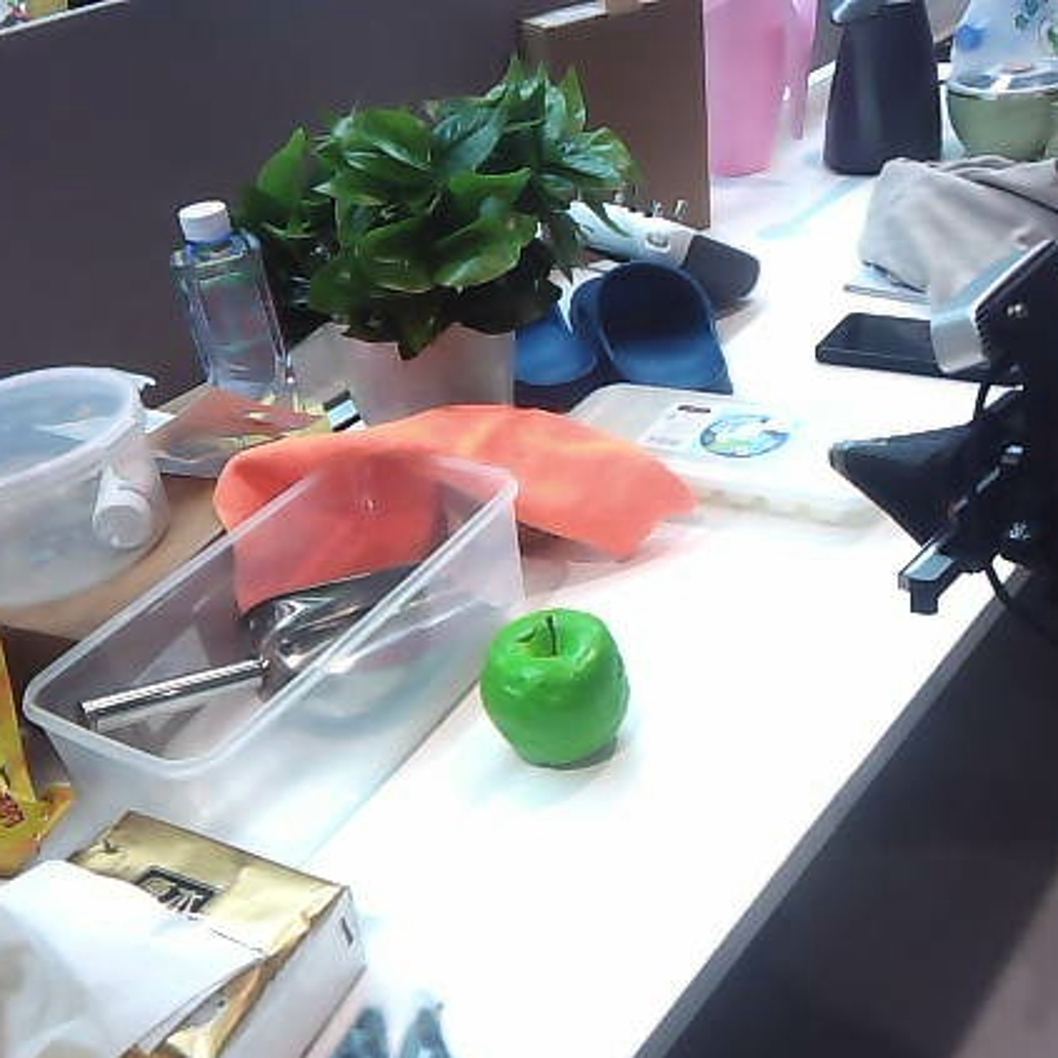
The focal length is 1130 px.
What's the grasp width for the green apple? 7.8 centimeters.
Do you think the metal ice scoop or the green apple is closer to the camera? The green apple.
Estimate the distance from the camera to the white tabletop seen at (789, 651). 67.0 centimeters.
